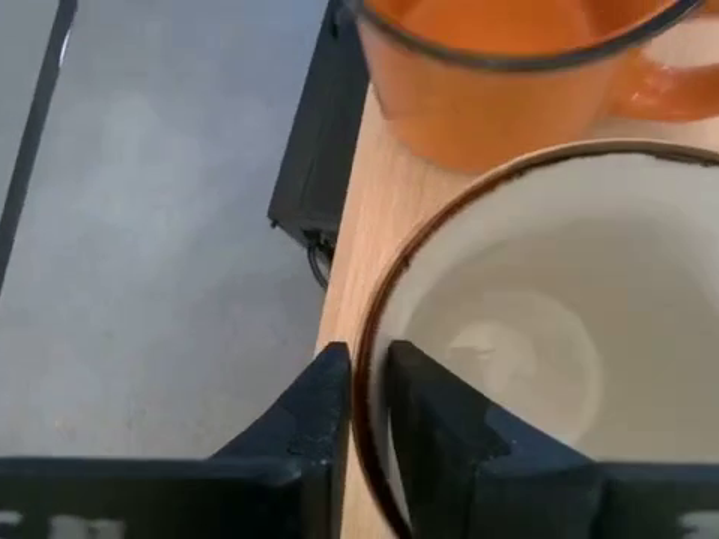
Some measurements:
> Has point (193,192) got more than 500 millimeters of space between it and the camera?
yes
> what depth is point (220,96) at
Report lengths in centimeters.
Depth: 114.3 centimeters.
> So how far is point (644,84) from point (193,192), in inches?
Roughly 41.7 inches.
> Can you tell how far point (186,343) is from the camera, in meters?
I'd say 1.048 meters.
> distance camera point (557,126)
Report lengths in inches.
Point (557,126) sits about 6.4 inches away.
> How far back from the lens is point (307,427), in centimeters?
I'd say 6.6 centimeters.
